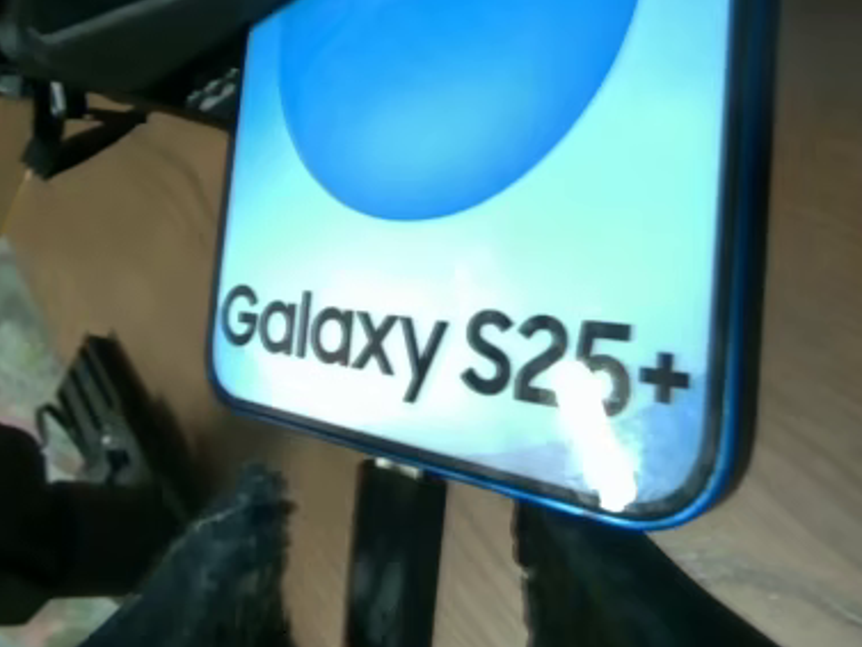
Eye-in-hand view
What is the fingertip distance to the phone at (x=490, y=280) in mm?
36

